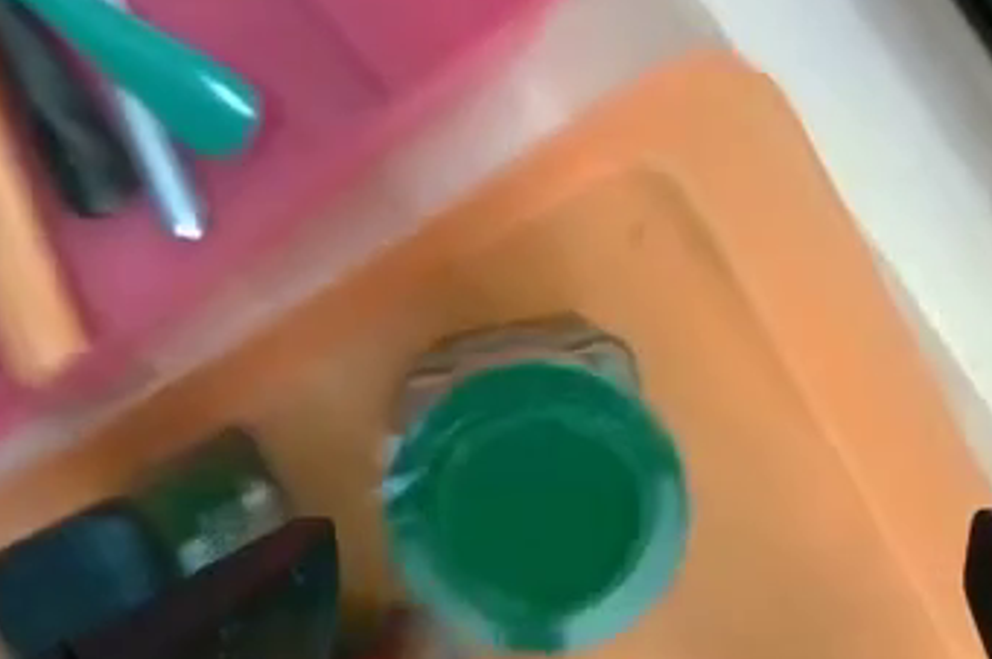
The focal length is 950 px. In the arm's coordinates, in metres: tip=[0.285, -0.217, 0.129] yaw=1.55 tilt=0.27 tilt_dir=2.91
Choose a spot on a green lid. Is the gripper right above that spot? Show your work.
Green lid: at (532, 505)
Going straight down, the gripper lands at: (649, 512)
Error right in the picture ≈ -0.017 m
Error up in the picture ≈ 0.001 m
Picture right, in the arm's axes = (cos(yaw), sin(yaw)) = (cos(1.55), sin(1.55)) = (0.021, 1.000)
Picture up, in the arm's axes = (-sin(yaw), cos(yaw)) = (-1.000, 0.021)
Move = error right × picture right + error up × picture up = -0.017 × (0.021, 1.000) + 0.001 × (-1.000, 0.021) = (-0.001, -0.017) m
Goal = tip + move = (0.285, -0.217) + (-0.001, -0.017) = (0.284, -0.234) m
Distance to move = √((-0.001)² + (-0.017)²) = 0.017 m
Lined up (within 0.02 m)? 0.017 < 0.02, so yes
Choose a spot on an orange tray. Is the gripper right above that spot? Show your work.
Orange tray: at (806, 266)
Going straight down, the gripper lands at: (649, 512)
Error right in the picture ≈ 0.054 m
Error up in the picture ≈ 0.041 m
Picture right, in the arm's axes = (cos(yaw), sin(yaw)) = (cos(1.55), sin(1.55)) = (0.021, 1.000)
Picture up, in the arm's axes = (-sin(yaw), cos(yaw)) = (-1.000, 0.021)
Move = error right × picture right + error up × picture up = 0.054 × (0.021, 1.000) + 0.041 × (-1.000, 0.021) = (-0.040, 0.055) m
Goal = tip + move = (0.285, -0.217) + (-0.040, 0.055) = (0.245, -0.162) m
Distance to move = √((-0.040)² + 0.055²) = 0.068 m
Lined up (within 0.02 m)? 0.068 ≥ 0.02, so no
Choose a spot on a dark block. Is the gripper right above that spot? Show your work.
Dark block: at (97, 572)
Going straight down, the gripper lands at: (649, 512)
Error right in the picture ≈ -0.090 m
Error up in the picture ≈ -0.015 m
Picture right, in the arm's axes = (cos(yaw), sin(yaw)) = (cos(1.55), sin(1.55)) = (0.021, 1.000)
Picture up, in the arm's axes = (-sin(yaw), cos(yaw)) = (-1.000, 0.021)
Move = error right × picture right + error up × picture up = -0.090 × (0.021, 1.000) + (-0.015) × (-1.000, 0.021) = (0.013, -0.090) m
Goal = tip + move = (0.285, -0.217) + (0.013, -0.090) = (0.298, -0.307) m
Distance to move = √(0.013² + (-0.090)²) = 0.091 m
Lined up (within 0.02 m)? 0.091 ≥ 0.02, so no
